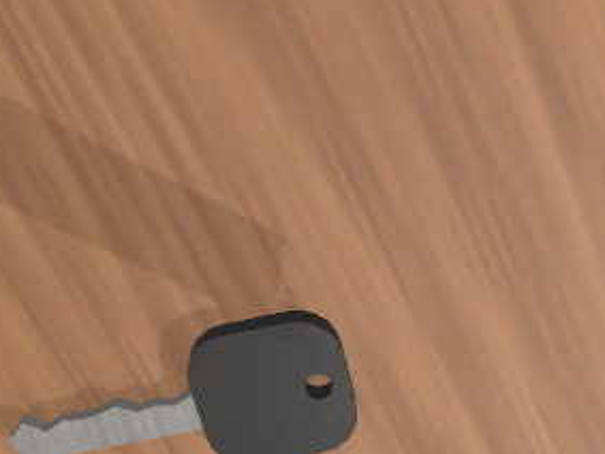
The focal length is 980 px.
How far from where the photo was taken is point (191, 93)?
12.2 cm

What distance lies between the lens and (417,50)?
0.120 m

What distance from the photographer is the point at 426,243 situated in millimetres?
132

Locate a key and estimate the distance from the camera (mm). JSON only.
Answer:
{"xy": [227, 399], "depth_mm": 138}

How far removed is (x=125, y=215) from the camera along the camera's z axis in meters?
0.130

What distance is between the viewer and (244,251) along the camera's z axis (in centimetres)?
13.2
